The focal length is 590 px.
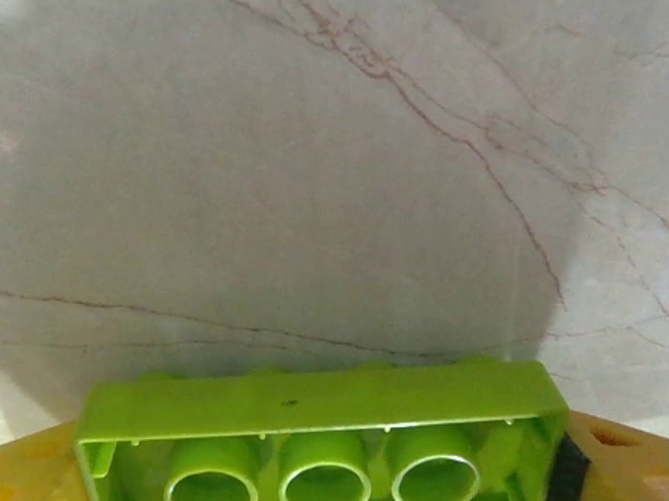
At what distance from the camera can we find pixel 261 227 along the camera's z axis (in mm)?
77

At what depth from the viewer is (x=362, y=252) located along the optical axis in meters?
0.081

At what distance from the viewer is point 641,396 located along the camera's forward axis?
10.0 cm

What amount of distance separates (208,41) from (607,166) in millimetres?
53

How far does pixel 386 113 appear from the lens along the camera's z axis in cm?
7.1

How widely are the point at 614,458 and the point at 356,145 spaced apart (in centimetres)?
5.1

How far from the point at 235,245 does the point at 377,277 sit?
0.020m

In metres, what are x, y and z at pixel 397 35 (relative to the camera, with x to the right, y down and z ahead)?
(0.007, -0.024, 0.066)

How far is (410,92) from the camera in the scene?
0.070 m

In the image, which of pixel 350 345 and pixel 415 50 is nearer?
pixel 415 50

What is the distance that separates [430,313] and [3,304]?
0.060 meters

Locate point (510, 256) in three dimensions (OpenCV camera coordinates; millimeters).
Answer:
(24, 1, 83)

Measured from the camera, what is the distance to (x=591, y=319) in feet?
0.297

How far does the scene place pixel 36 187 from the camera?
0.235 feet

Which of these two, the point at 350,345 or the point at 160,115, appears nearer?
the point at 160,115

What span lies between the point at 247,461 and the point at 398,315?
29 millimetres

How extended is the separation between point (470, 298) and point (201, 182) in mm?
42

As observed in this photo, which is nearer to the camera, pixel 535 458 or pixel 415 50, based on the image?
pixel 415 50

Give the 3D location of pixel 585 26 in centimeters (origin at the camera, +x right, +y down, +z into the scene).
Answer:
(2.9, -2.6, 6.7)

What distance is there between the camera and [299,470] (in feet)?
0.263

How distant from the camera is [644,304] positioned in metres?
0.090
